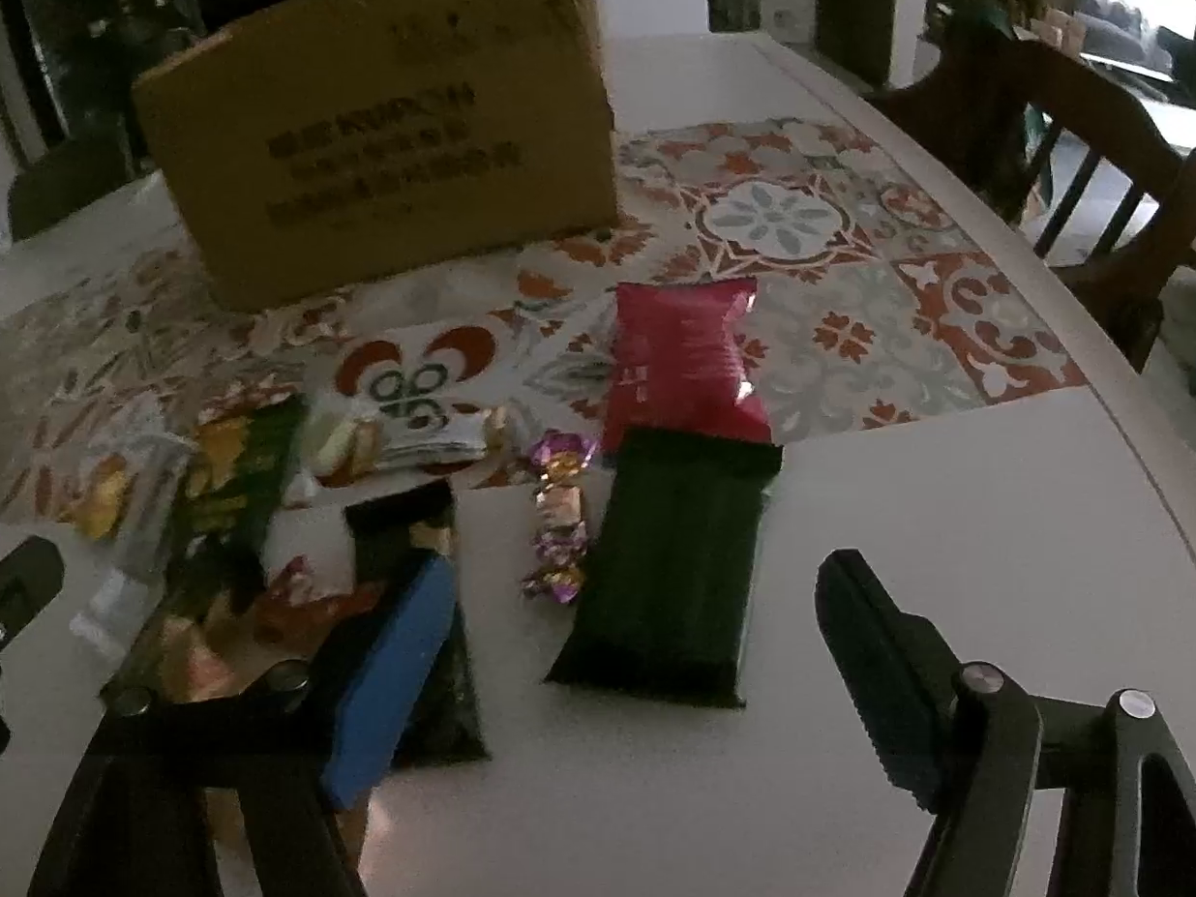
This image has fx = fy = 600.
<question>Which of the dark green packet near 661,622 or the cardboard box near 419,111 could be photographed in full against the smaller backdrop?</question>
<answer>the dark green packet</answer>
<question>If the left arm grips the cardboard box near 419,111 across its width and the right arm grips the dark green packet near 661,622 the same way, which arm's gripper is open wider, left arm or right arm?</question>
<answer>left arm</answer>
